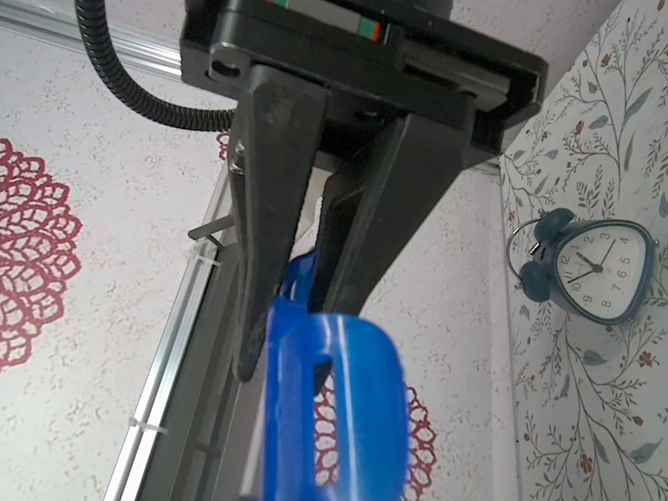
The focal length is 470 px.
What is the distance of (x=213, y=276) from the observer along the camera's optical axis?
595mm

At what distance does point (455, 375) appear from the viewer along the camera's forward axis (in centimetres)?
61.9

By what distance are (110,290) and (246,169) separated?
53.6 cm

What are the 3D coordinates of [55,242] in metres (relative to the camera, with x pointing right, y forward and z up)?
(-0.365, 0.586, 0.009)

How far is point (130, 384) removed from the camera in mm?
533

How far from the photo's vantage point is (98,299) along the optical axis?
56.7 centimetres

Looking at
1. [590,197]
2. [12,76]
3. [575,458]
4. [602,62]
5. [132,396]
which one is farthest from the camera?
[12,76]

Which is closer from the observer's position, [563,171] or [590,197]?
[590,197]

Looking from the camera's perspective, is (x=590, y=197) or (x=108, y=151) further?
(x=108, y=151)

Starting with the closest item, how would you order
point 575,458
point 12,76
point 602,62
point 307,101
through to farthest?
point 307,101 < point 575,458 < point 602,62 < point 12,76

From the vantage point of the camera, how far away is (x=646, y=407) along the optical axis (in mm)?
422

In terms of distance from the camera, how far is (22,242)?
1.889ft

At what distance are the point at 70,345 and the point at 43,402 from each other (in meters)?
0.065

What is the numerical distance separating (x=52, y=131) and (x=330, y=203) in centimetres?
67.0

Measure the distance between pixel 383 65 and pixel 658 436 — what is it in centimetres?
42.4

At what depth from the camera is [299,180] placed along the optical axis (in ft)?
0.376

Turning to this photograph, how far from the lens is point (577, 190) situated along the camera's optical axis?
1.975 ft

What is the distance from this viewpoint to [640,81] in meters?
0.540

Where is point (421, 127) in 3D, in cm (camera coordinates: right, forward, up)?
(2.0, 11.6, 2.8)

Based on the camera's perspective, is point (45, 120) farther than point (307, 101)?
Yes

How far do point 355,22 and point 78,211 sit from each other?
2.012ft

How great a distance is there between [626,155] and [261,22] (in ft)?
1.756

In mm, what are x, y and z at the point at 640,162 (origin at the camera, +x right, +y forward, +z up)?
(308, 504, 84)
